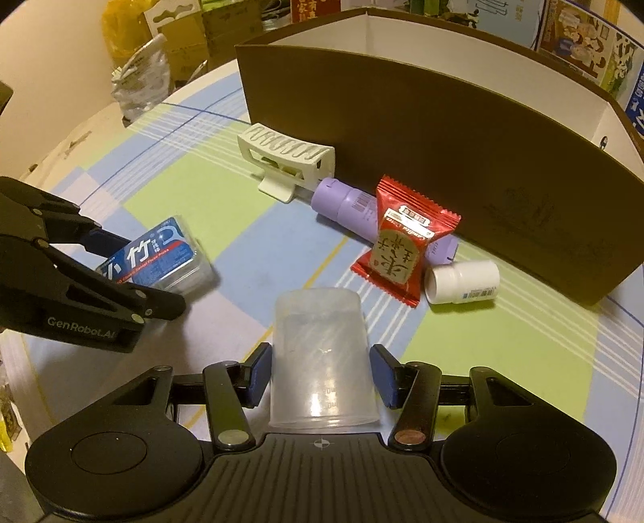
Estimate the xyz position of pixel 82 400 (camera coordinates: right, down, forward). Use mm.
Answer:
(-172, 88, 152)

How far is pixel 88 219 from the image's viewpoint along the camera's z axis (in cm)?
16.6

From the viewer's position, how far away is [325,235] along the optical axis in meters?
0.22

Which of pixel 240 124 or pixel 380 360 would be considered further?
pixel 240 124

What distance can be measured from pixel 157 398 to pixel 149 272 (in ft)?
0.42

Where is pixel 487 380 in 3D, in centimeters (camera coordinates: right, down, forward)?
(5.0, 3.1, 7.7)

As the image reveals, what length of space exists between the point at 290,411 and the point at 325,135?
18.9cm

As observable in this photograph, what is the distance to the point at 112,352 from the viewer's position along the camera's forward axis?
0.17 meters

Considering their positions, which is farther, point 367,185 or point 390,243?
point 367,185

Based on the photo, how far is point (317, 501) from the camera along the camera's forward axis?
0.132 ft

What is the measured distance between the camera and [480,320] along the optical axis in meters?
0.18

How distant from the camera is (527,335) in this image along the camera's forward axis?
0.559ft

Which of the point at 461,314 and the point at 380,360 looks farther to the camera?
the point at 461,314

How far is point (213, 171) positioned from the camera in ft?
0.89

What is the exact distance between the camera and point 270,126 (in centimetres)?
23.2

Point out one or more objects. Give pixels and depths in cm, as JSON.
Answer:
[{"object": "case", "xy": [161, 258], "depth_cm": 17.7}, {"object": "translucent plastic cup", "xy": [322, 362], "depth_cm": 12.5}, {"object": "purple tube", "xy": [346, 205], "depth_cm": 20.3}, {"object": "red snack packet", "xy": [403, 241], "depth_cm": 16.1}, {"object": "white slotted rack", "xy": [286, 161], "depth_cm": 21.1}, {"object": "small white bottle", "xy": [463, 282], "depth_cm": 16.8}]

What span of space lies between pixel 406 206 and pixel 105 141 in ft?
4.21

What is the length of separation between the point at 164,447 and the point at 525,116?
0.20 meters
